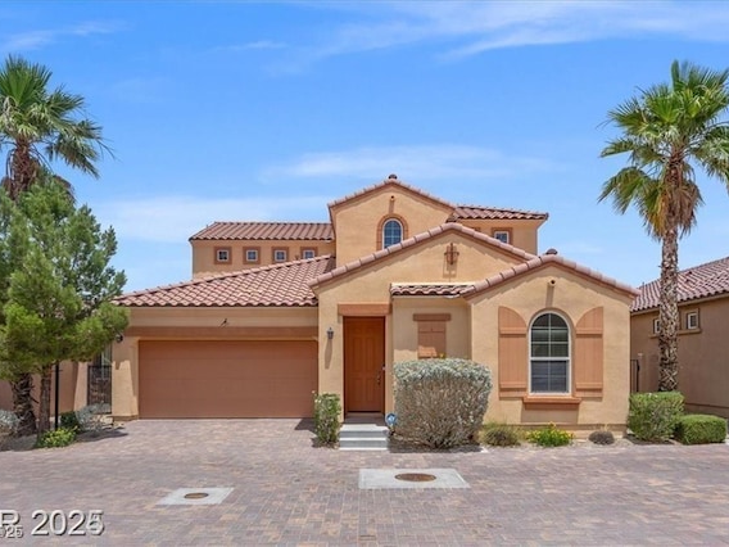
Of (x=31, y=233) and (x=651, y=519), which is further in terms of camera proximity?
(x=31, y=233)

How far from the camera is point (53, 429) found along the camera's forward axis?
17.3m

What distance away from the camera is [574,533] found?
880 cm

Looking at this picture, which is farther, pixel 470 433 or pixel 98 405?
pixel 98 405

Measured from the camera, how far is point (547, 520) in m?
9.38

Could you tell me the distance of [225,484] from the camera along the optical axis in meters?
11.8

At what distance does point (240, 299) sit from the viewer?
20.1 meters

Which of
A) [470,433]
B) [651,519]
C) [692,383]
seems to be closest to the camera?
[651,519]

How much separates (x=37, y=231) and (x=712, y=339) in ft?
59.8

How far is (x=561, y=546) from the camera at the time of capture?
326 inches

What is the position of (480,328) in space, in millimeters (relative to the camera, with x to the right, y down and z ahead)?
(2658, 1250, 16265)

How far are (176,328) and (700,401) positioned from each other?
50.6 ft

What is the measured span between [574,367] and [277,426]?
7.70 meters

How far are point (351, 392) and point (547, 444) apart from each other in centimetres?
570

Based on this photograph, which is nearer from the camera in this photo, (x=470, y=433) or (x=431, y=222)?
(x=470, y=433)

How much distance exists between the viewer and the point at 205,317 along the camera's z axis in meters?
20.0

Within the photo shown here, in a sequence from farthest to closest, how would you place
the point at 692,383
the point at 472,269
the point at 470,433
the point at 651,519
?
the point at 692,383
the point at 472,269
the point at 470,433
the point at 651,519

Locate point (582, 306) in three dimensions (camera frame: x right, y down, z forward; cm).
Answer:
(500, 75, 1634)

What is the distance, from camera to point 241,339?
2000 centimetres

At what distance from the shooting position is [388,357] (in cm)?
1749

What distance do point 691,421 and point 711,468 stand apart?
305 cm

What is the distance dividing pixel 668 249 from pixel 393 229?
8.34m

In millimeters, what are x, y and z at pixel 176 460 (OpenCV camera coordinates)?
(-3761, 3735, 14175)
